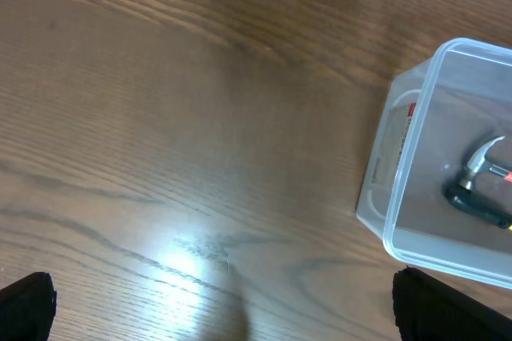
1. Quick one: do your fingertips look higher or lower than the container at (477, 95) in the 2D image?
lower
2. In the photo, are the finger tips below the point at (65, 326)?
no
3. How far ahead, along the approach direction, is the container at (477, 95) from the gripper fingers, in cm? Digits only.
28.5
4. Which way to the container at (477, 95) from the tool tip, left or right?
right
